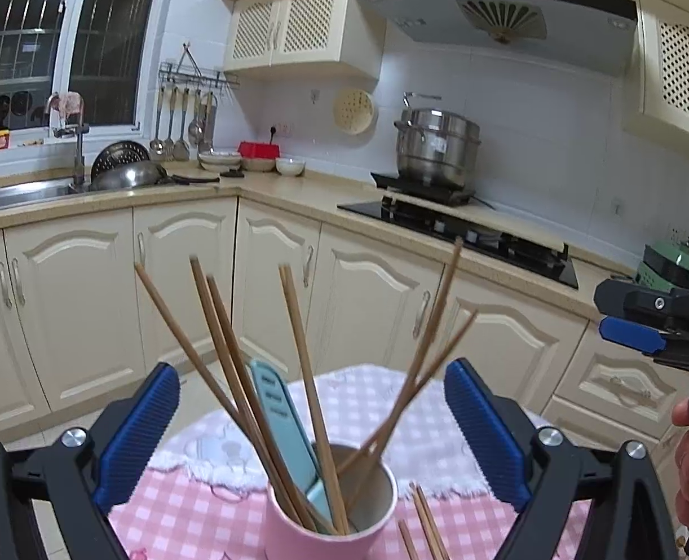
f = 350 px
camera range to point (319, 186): 149 cm.
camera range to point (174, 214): 105 cm.
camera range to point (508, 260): 85 cm.
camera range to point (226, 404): 18 cm.
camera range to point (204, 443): 31 cm.
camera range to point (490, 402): 9 cm.
